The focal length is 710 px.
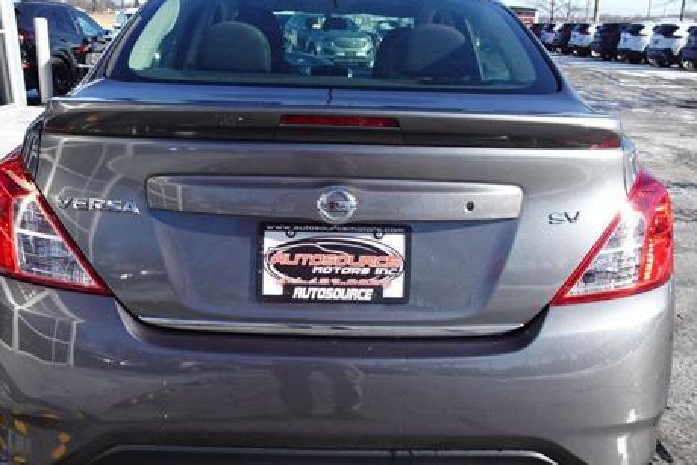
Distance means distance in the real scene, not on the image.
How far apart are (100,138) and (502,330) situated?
3.43ft

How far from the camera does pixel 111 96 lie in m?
1.82

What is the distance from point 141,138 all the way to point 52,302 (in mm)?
444

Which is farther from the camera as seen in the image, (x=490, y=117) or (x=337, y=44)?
(x=337, y=44)

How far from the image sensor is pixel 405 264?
5.43 ft

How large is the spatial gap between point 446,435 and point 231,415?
19.9 inches

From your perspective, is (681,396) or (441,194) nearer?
(441,194)

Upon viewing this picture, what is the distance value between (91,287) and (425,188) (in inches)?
32.0

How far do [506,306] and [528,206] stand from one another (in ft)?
0.79

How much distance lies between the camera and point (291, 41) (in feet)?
9.86

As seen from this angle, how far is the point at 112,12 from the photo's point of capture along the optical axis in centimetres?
5762

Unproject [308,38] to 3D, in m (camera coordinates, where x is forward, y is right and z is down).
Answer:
(3.14, -0.18, -0.86)

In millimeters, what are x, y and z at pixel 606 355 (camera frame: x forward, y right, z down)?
(1707, 621, 295)

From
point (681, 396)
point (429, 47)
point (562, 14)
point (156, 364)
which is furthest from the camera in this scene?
point (562, 14)

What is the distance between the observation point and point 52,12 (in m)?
13.0

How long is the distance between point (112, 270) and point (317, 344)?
0.51 m

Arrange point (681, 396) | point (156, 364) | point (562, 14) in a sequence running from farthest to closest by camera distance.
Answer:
point (562, 14) → point (681, 396) → point (156, 364)

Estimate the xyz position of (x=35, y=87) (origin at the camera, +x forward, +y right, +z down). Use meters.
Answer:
(13.40, -5.96, -2.77)

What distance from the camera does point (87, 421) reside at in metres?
1.66

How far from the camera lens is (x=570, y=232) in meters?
1.68

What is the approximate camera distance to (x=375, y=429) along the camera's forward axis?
1.65 meters

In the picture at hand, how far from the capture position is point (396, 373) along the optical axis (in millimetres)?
1632
